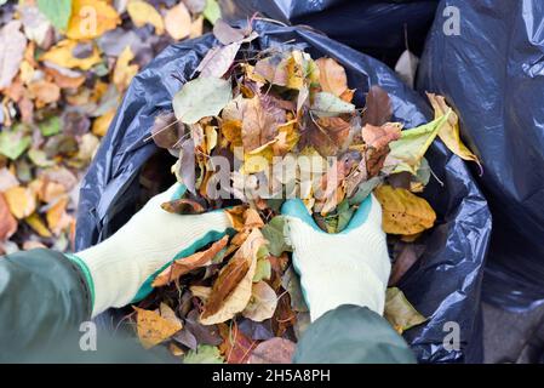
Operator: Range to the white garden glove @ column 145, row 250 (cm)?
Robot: 110.5 centimetres.
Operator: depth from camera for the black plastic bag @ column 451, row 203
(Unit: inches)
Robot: 45.7 inches.
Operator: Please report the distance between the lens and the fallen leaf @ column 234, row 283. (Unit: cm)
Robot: 111.9 centimetres.
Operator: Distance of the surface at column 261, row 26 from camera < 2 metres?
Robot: Yes.
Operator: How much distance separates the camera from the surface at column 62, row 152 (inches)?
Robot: 57.8 inches.
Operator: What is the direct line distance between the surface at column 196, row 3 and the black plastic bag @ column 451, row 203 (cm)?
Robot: 50.0 centimetres.
